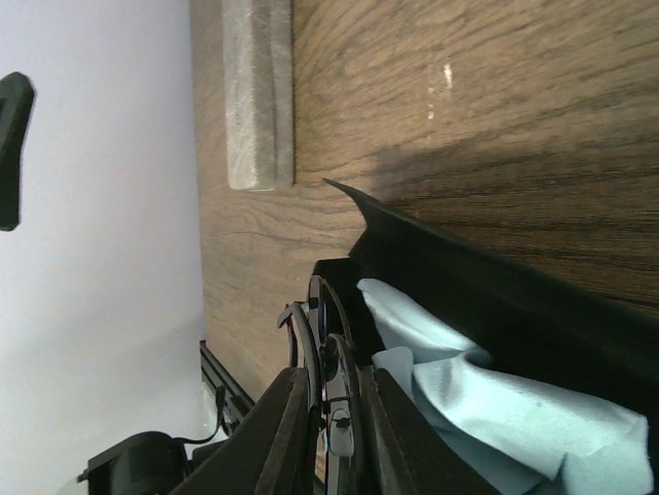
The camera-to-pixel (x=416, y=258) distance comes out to 184 mm.
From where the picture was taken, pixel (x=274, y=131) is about 293 mm away.
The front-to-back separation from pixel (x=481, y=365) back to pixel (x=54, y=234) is 427 mm.
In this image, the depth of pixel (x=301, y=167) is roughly 297 mm.
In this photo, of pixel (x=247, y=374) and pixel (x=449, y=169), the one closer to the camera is pixel (x=449, y=169).
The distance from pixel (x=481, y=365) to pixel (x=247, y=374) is 347 mm.
